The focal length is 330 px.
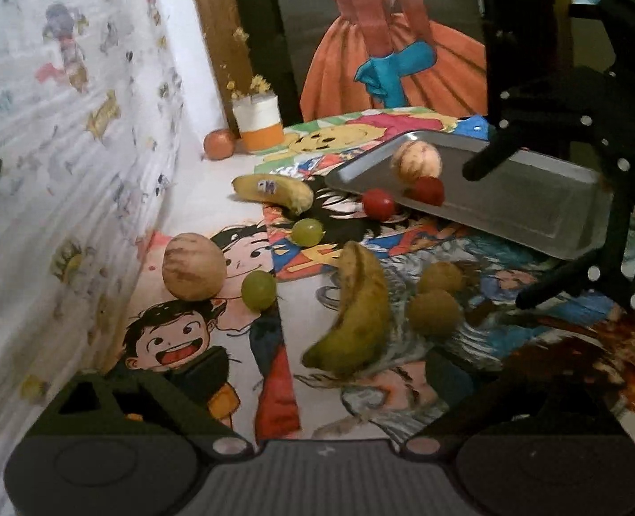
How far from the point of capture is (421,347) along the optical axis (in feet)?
0.561

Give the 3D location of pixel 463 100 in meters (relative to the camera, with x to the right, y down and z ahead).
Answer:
(0.448, -0.492, 0.865)

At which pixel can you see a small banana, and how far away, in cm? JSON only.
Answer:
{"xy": [275, 191], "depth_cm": 34.6}

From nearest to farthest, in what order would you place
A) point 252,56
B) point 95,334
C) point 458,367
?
point 458,367
point 95,334
point 252,56

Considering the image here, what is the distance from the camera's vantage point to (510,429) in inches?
2.16

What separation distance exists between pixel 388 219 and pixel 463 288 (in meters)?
0.114

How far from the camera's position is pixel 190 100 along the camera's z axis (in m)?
0.581

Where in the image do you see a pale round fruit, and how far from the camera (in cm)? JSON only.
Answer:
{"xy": [415, 160], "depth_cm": 29.5}

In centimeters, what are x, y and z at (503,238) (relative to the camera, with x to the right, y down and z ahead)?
(14.9, -1.7, 23.5)

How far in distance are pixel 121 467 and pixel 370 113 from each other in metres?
0.709

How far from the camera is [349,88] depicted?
2.679 ft

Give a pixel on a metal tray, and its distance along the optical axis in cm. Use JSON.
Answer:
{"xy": [524, 211], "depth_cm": 26.4}

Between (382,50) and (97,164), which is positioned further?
(382,50)

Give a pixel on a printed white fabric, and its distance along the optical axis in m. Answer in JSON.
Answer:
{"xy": [57, 162], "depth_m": 0.153}

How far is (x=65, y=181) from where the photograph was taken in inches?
6.34

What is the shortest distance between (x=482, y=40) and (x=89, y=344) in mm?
1131

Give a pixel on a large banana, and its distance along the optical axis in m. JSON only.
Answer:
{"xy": [355, 313], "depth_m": 0.166}

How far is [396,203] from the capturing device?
0.295 m

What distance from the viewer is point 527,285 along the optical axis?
0.604 ft

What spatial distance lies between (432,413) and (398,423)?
1.7cm

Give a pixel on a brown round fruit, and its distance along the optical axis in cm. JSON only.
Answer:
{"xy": [193, 273], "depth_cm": 22.0}

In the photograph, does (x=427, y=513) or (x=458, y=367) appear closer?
(x=427, y=513)

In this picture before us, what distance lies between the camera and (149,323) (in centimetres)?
22.8
